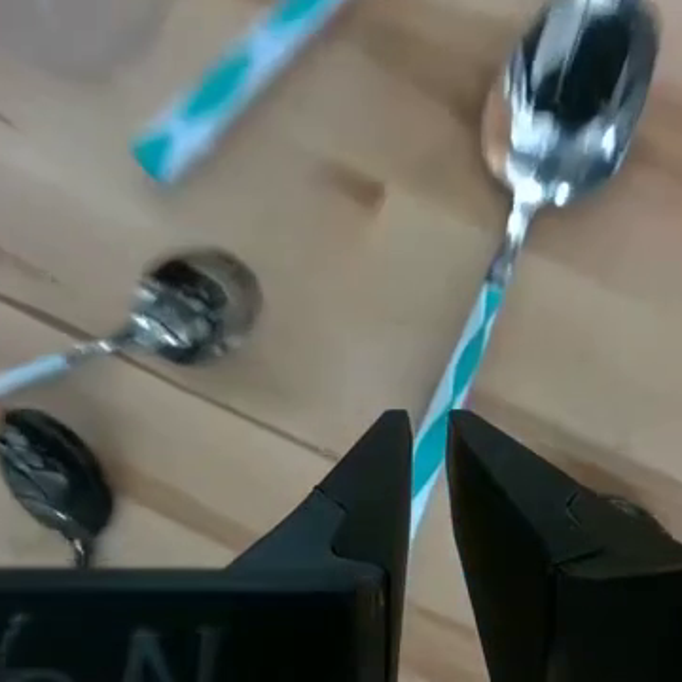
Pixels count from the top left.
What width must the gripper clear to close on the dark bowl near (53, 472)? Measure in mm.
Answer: 27 millimeters or so.
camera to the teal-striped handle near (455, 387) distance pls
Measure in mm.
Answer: Looks like 192 millimeters.
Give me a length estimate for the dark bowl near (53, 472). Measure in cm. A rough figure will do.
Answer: Somewhere around 5 centimeters.
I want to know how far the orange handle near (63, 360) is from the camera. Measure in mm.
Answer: It's roughly 203 millimeters from the lens.
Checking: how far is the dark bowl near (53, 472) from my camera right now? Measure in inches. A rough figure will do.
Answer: Approximately 8 inches.
